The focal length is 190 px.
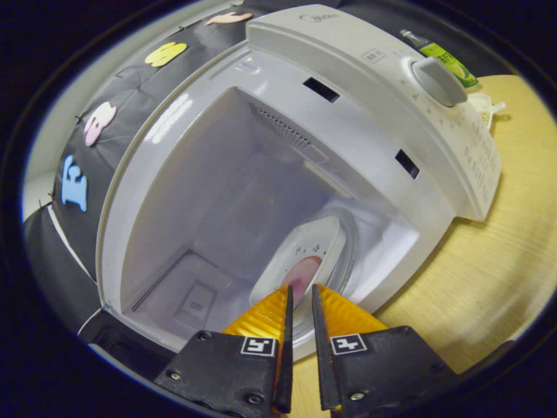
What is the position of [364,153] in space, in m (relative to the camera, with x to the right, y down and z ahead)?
(0.053, -0.040, 0.102)

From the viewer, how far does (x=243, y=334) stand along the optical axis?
73 millimetres

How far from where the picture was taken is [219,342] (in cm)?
5.9

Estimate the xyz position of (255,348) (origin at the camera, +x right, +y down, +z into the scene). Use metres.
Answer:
(-0.011, 0.066, 0.056)

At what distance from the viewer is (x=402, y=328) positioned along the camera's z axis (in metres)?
0.057

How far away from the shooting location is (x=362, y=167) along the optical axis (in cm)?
10.4

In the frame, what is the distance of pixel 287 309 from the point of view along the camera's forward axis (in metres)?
0.103

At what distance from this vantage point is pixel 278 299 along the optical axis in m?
0.118

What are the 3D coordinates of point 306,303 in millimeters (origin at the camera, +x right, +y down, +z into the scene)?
(20, 84, 127)

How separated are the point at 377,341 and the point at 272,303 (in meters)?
0.076

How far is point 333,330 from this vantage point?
0.246ft

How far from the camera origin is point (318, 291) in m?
0.124

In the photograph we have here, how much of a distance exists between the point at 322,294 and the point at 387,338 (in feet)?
0.229

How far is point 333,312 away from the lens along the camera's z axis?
0.309 feet
